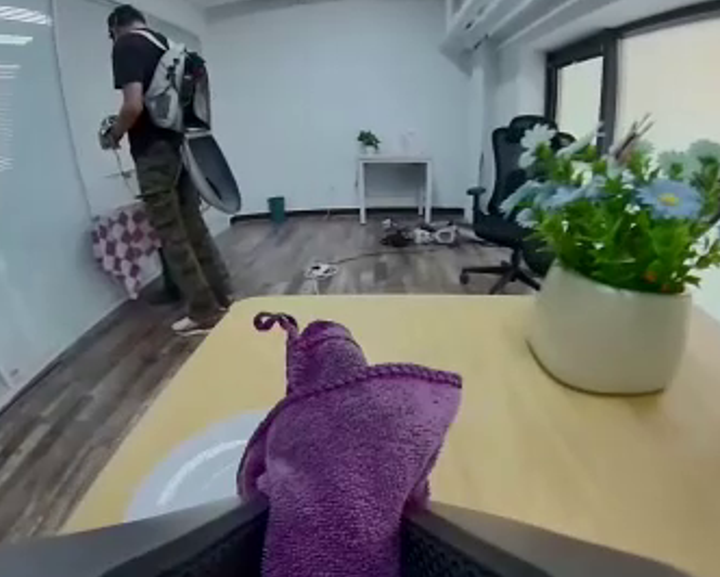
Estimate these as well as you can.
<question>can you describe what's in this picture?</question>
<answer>a gripper holds a purple cloth over a light wooden table with a white plate and a pot of flowers, while a man with a backpack stands in the room behind.</answer>
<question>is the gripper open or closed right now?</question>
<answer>closed on the purple cloth</answer>
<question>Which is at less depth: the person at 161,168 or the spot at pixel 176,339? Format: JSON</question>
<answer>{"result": "person at 161,168"}</answer>
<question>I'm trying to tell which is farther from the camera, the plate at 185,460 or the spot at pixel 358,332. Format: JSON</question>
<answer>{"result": "spot at pixel 358,332"}</answer>
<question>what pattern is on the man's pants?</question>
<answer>his pants have a camouflage pattern.</answer>
